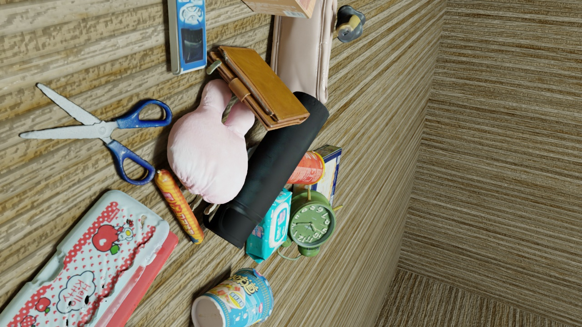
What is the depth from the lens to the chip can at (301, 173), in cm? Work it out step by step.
Opposite edges: (248, 158), (324, 165)
Actual size parallel to the image plane ≈ 14.0 cm
Apparent size = √((324 - 248)² + (165 - 158)²) = 76 px
Focal length ≈ 420 px
Distance = focal length · actual size / apparent size = 420 · 14.0 / 76 = 77.4 cm
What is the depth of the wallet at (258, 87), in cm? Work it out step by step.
Opposite edges: (218, 46), (300, 123)
Actual size parallel to the image plane ≈ 15.1 cm
Apparent size = √((300 - 218)² + (123 - 46)²) = 112 px
Distance = focal length · actual size / apparent size = 420 · 15.1 / 112 = 56.6 cm
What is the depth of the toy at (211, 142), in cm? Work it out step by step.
Opposite edges: (212, 79), (212, 203)
Actual size parallel to the image plane ≈ 16.1 cm
Apparent size = 203 - 79 = 124 px
Distance = focal length · actual size / apparent size = 420 · 16.1 / 124 = 54.5 cm
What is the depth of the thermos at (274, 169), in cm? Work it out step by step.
Opposite edges: (316, 98), (218, 236)
Actual size parallel to the image plane ≈ 25.2 cm
Apparent size = √((316 - 218)² + (236 - 98)²) = 169 px
Distance = focal length · actual size / apparent size = 420 · 25.2 / 169 = 62.6 cm
